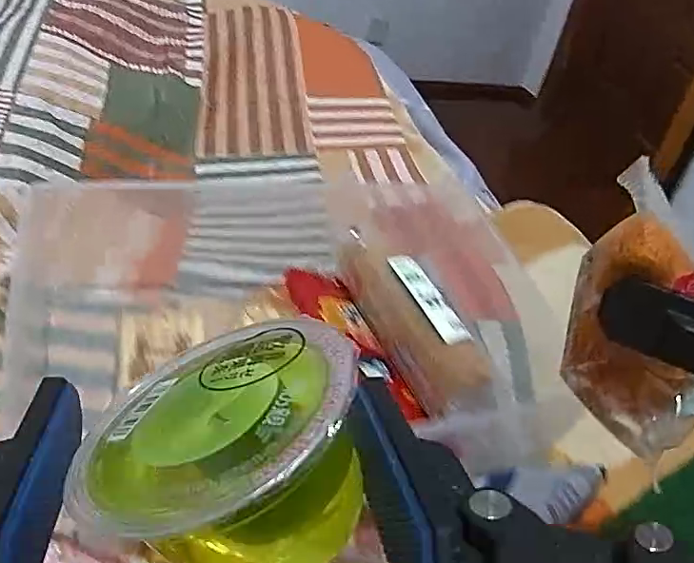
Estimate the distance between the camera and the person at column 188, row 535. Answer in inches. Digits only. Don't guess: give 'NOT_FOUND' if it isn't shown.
NOT_FOUND
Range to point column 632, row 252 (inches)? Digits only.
5.7
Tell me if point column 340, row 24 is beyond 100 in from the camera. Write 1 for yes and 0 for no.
0
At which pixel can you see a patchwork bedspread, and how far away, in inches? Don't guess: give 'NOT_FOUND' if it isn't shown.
column 65, row 84, 19.4 in
